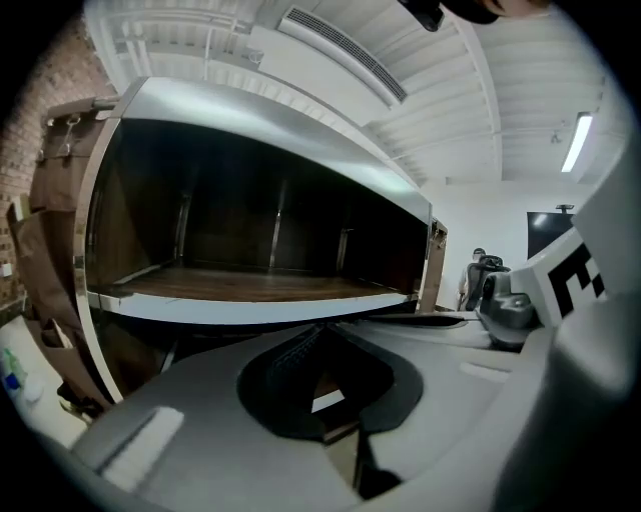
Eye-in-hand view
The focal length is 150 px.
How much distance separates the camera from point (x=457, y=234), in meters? Depth: 2.453 m.
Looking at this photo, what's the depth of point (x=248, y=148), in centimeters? Looks like 17.9 cm.
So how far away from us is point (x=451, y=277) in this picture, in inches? Around 96.5 in.
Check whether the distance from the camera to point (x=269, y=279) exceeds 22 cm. Yes
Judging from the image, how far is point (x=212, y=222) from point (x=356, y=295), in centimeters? About 54.3 cm apart.
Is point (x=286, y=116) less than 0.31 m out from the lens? Yes
